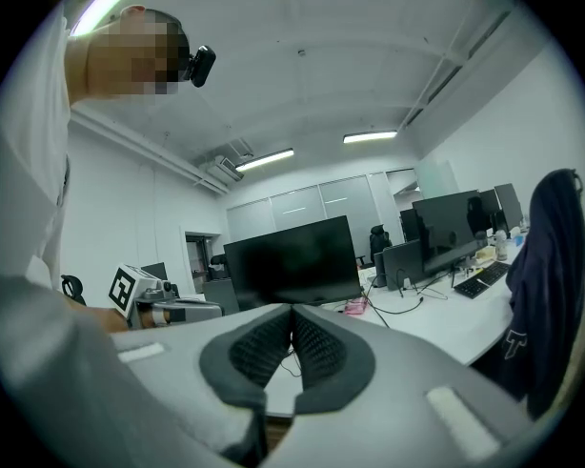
Q1. In this picture, how far from the camera is pixel <310, 99> (meters)? Answer in JSON.
A1. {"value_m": 2.07}

Q2. I'd like the distance from the camera to pixel <414, 157>. Use meters. Answer in JSON.
A2. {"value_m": 3.00}

Q3. Between pixel <352, 173> and pixel <168, 261>, what's closest to the camera? Answer in JSON.
A3. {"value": "pixel <168, 261>"}

Q4. I need to know if pixel <304, 145> is closer than 2m to the camera. Answer in JSON.
A4. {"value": false}

Q5. depth from camera for pixel <369, 167>
Use meters. Answer in JSON.
A5. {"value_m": 3.18}

Q6. How far off is pixel <381, 152> from whoever took this picture (meters)? Answer in JSON.
A6. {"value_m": 3.13}

Q7. How far would I have to move to get from pixel <414, 157> to pixel <369, 167> in a straight line (meters)? Answer in JSON.
A7. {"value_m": 1.56}

